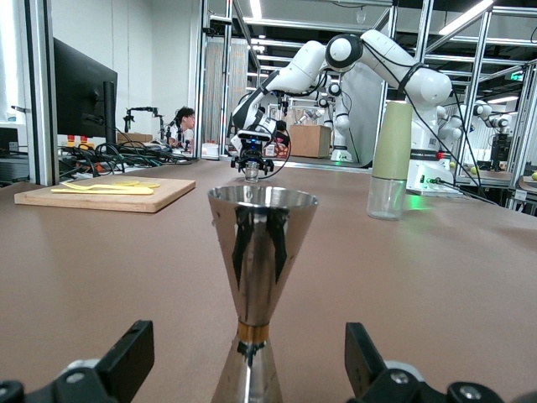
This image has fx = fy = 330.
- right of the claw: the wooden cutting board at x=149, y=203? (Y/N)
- N
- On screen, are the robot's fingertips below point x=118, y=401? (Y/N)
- N
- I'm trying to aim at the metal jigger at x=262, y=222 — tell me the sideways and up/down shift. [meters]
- 0.007 m to the right, 0.060 m up
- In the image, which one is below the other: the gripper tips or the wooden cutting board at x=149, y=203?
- the gripper tips
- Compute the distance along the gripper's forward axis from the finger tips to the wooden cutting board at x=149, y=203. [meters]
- 0.401 m
